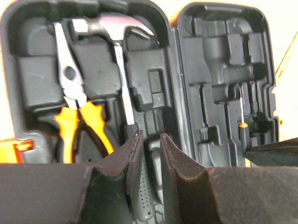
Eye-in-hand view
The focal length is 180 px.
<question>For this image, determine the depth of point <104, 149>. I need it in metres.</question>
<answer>The camera is 0.174 metres from point <104, 149>.</answer>
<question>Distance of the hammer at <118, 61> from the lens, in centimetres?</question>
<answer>Maybe 17.5 centimetres.</answer>
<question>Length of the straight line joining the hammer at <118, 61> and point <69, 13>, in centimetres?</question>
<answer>My estimate is 5.8 centimetres.</answer>
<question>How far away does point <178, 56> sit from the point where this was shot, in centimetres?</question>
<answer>19.5 centimetres from the camera.</answer>
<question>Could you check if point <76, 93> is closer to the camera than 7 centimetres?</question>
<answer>no</answer>
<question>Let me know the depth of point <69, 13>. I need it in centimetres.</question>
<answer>It's 15.8 centimetres away.</answer>
